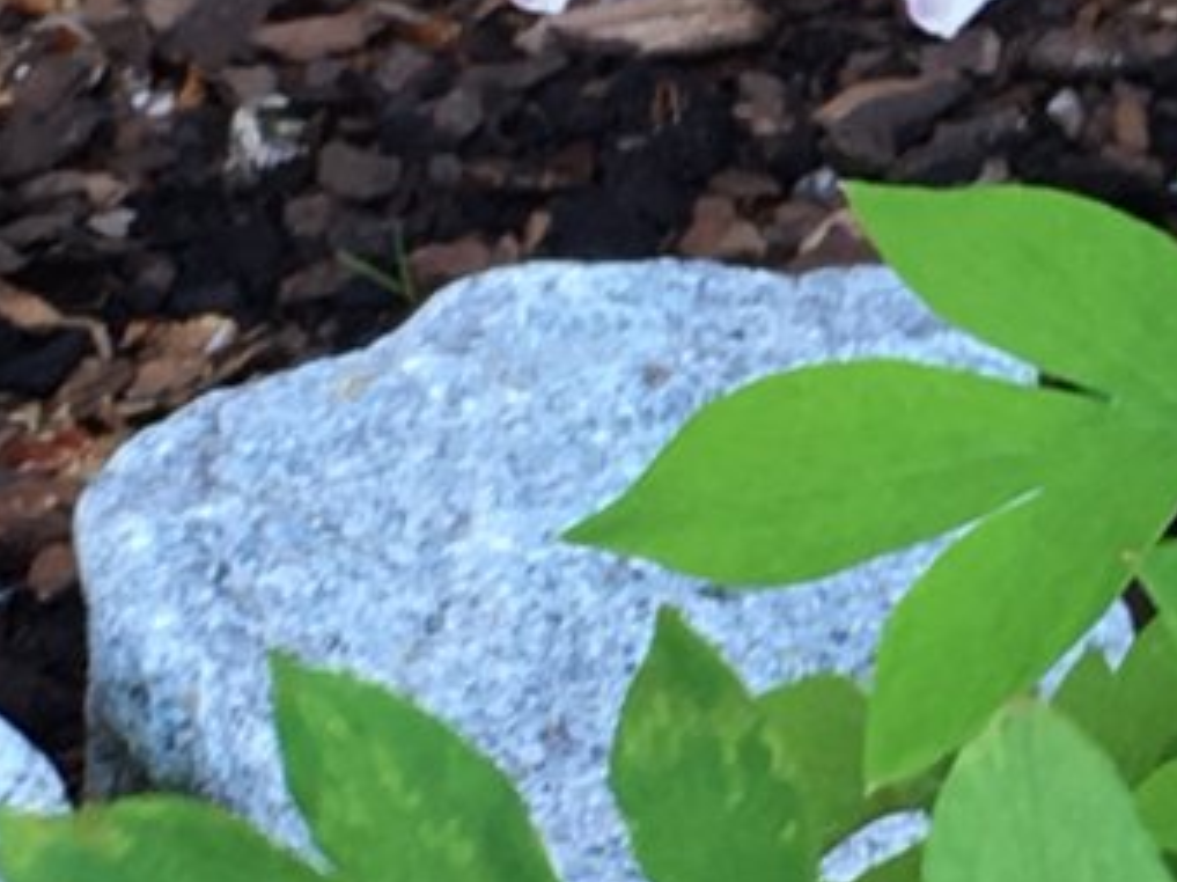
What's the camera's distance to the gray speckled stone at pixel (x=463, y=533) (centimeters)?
about 72.2 centimeters
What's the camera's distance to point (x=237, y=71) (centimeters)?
about 71.8 centimeters
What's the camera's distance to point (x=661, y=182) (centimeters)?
about 73.9 centimeters
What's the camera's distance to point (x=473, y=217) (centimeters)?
about 73.2 centimeters
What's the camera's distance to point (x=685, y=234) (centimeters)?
about 74.3 centimeters
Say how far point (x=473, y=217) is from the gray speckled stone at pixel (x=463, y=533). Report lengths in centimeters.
about 4.9 centimeters
